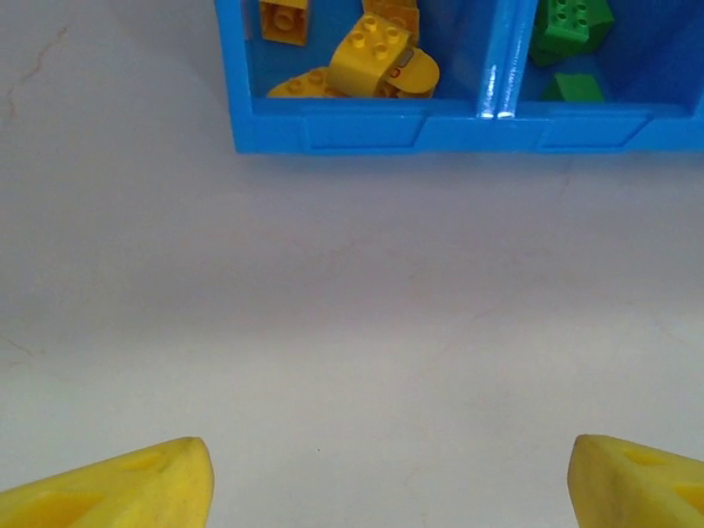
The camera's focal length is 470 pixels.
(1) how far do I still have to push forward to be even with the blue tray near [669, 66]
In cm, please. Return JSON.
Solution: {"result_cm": 29.1}
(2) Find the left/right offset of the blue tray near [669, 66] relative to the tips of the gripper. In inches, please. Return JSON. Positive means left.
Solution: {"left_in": -7.8}
